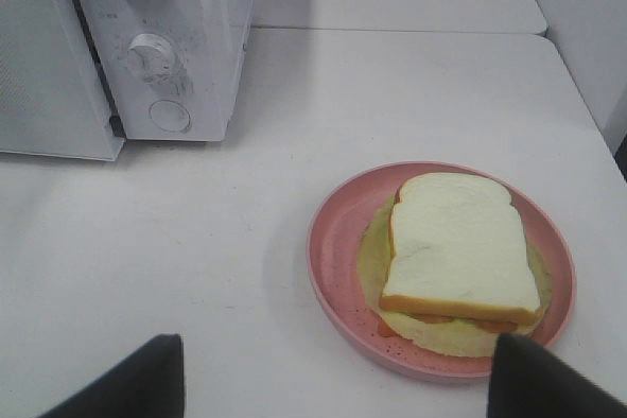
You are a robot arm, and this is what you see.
**Do you know how far the fingertips are from the sandwich near (456, 260)? Tell me briefly.**
Measured from the fingertips, the sandwich near (456, 260) is 0.279 metres away.

**distance camera the pink plate near (334, 266)
Tell me briefly.**
The camera sees the pink plate near (334, 266) at a depth of 0.433 metres.

